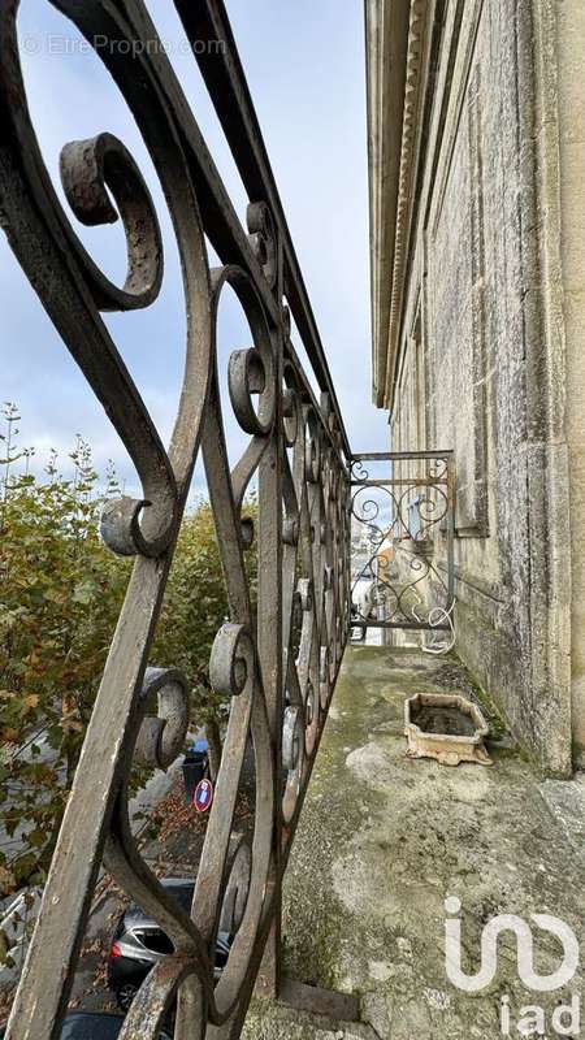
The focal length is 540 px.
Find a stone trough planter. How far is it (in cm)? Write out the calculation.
Position in the image: (445, 728)
Edges: (404, 709), (490, 758)
Apparent size = sqrt((490 - 404)^2 + (758 - 709)^2) = 99 px
Actual size: about 38.0 cm
Distance = focal length * actual size / apparent size = 540 * 38.0 / 99 = 207.3 cm
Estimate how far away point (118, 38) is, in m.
0.848
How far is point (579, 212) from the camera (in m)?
1.835
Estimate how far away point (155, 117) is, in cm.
91.2
